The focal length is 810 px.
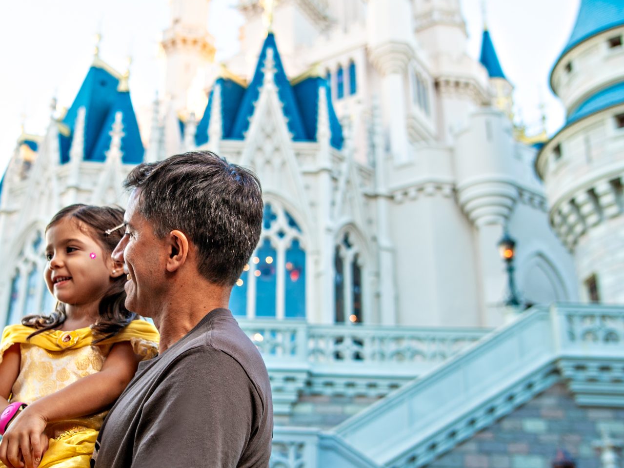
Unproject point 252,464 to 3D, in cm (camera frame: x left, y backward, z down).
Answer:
(12, -166, 48)

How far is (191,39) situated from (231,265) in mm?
30908

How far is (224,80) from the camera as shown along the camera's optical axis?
73.6ft

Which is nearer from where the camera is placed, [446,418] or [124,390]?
[124,390]

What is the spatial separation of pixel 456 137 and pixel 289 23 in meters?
11.3

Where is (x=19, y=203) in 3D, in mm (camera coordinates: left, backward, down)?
(7631, -20435, -799)

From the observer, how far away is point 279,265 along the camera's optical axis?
18602 mm

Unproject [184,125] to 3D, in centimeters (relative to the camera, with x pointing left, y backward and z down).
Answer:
(362, -2274, -308)

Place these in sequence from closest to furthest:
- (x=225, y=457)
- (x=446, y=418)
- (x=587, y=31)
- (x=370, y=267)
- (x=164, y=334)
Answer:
(x=225, y=457) → (x=164, y=334) → (x=446, y=418) → (x=587, y=31) → (x=370, y=267)

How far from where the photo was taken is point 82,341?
2.34m

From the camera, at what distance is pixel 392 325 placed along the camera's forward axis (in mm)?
16473

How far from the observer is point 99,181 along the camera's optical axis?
64.8ft

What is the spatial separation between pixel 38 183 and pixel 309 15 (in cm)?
1541

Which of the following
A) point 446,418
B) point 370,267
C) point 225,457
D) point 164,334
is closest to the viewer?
point 225,457

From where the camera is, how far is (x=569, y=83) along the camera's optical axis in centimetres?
1726

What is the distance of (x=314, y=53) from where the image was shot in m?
28.8

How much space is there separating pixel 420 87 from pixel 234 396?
2830 centimetres

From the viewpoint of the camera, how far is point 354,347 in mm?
14896

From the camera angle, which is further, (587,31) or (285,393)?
(587,31)

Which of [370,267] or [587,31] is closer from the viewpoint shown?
[587,31]

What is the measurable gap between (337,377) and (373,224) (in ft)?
23.7

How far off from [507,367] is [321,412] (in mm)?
3240

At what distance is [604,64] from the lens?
1646 centimetres
